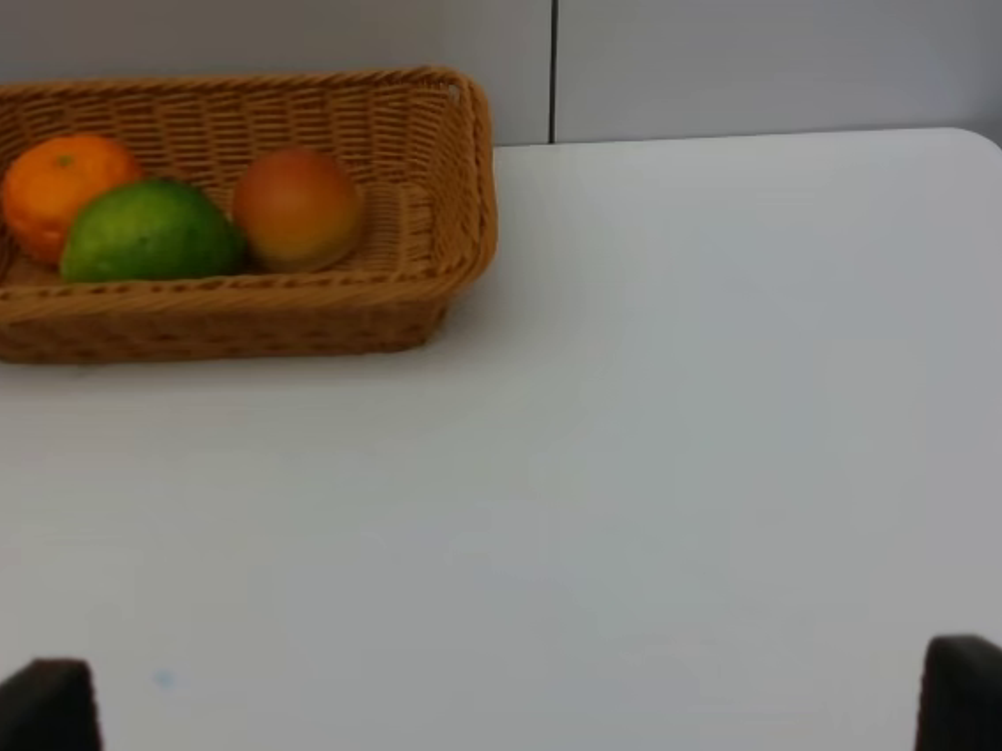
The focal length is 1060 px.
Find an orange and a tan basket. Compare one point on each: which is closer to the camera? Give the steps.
Orange: at (68, 172), depth ≈ 52.6 cm
Tan basket: at (409, 131), depth ≈ 58.8 cm
Compare the depths: 52.6 < 58.8
Answer: orange
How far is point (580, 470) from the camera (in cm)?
47.0
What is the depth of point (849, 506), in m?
0.451
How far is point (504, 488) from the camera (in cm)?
46.5
